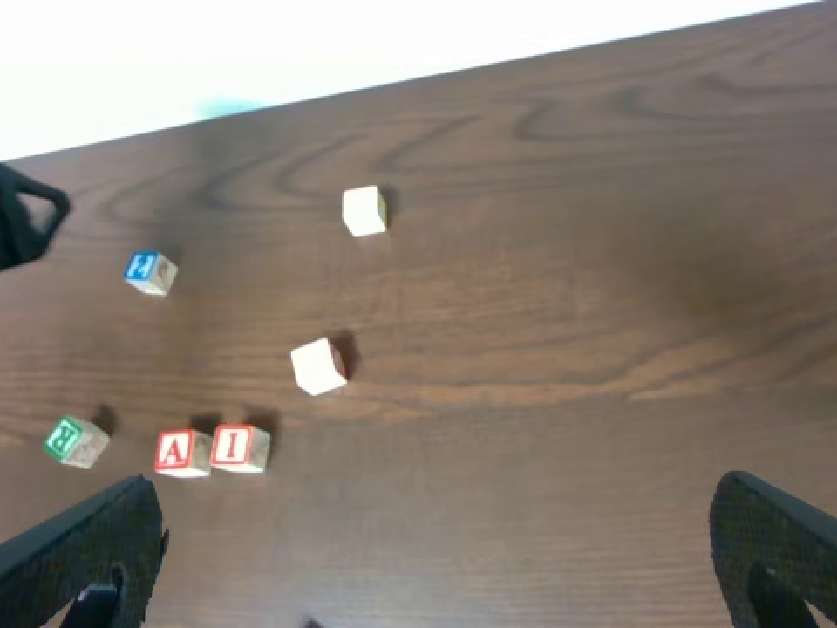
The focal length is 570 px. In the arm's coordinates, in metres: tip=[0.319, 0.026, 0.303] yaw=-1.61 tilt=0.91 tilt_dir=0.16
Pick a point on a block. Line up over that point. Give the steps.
Block: pixel (241, 450)
Spot straight below the gripper: (544, 572)
Error right in the image ≈ -0.212 m
Error up in the image ≈ 0.080 m
Image right, in the arm's axes = (cos(yaw), sin(yaw)) = (cos(-1.61), sin(-1.61)) = (-0.039, -0.999)
Image up, in the arm's axes = (-sin(yaw), cos(yaw)) = (0.999, -0.039)
Move = error right × image right + error up × image up = -0.212 × (-0.039, -0.999) + 0.080 × (0.999, -0.039) = (0.088, 0.209) m
Goal = tip + move = (0.319, 0.026) + (0.088, 0.209) = (0.407, 0.235) m
Length of the move = √(0.088² + 0.209²) = 0.227 m
Lined up before moving (within 0.02 m)? 0.227 ≥ 0.02, so no
